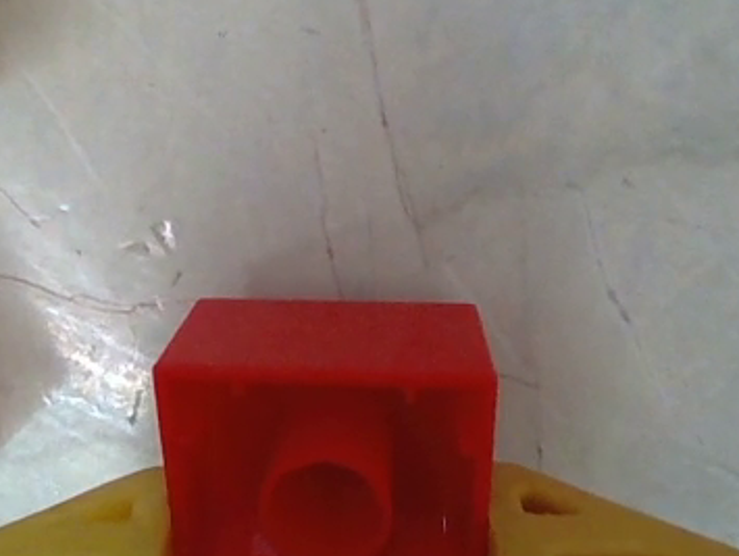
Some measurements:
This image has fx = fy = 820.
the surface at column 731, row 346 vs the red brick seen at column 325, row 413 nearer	the red brick seen at column 325, row 413
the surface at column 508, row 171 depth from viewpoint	94mm
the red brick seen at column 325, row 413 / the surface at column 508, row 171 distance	36mm
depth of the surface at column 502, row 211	95mm
